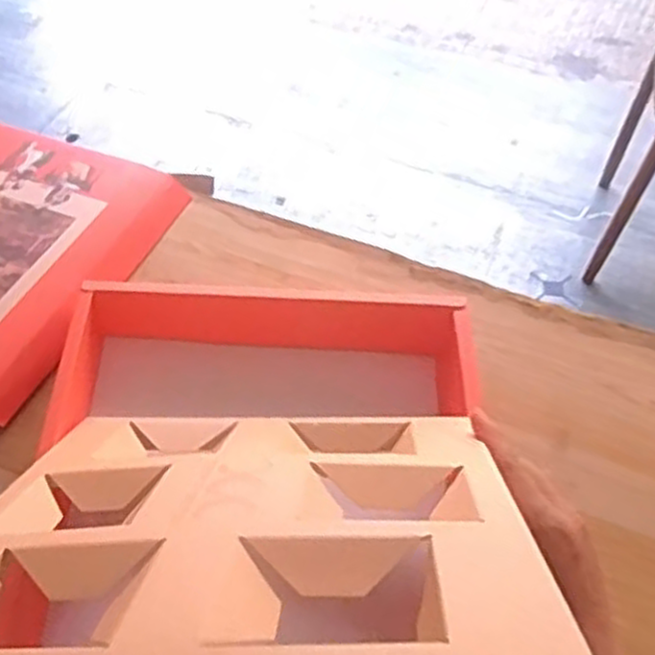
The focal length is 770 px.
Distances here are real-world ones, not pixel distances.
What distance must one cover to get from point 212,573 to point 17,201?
554mm

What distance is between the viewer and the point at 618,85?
2.45m

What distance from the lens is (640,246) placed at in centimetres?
196.7

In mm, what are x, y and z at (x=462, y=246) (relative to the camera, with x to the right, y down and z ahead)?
(302, -191, 1911)

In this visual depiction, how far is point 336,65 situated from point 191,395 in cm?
192.3

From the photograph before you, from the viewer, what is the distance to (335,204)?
199.0 cm

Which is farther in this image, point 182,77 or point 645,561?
point 182,77

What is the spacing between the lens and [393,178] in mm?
2084

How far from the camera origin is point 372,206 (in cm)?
197.3

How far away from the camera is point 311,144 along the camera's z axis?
212.4 centimetres

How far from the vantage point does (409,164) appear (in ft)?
6.94

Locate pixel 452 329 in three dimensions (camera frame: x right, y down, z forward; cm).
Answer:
(9.6, 0.2, 65.0)

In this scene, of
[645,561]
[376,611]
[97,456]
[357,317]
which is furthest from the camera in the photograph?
[357,317]

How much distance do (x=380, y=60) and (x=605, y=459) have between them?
202.3 cm

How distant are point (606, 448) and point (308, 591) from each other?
15.30 inches

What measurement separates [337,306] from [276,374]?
97 millimetres

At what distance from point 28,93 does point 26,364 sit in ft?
6.14

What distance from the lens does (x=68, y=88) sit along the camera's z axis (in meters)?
2.25

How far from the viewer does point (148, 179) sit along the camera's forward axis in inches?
31.73

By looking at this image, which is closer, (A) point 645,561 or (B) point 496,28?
(A) point 645,561

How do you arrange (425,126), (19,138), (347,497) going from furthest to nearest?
(425,126) > (19,138) > (347,497)

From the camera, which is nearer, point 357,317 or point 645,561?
point 645,561

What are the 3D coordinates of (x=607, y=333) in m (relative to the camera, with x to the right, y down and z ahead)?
(0.239, 0.006, 0.736)
